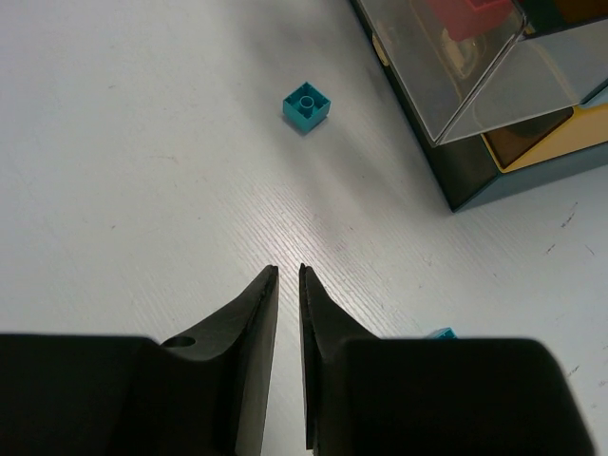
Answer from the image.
- fingertip advance needed to reach the teal lego seen at 307,104: 9 inches
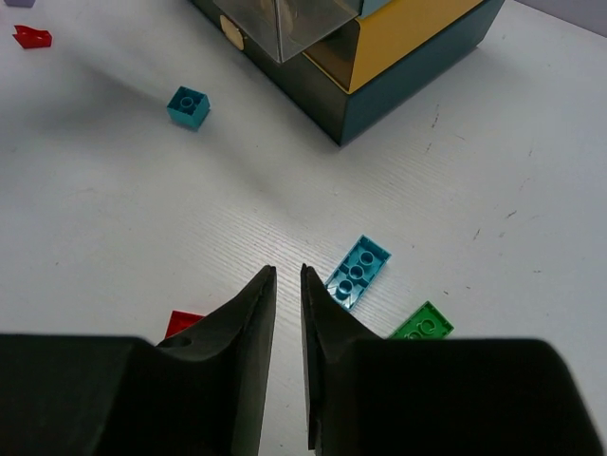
- fingertip advance needed to reach the red lego brick seen at 180,320: 2 inches
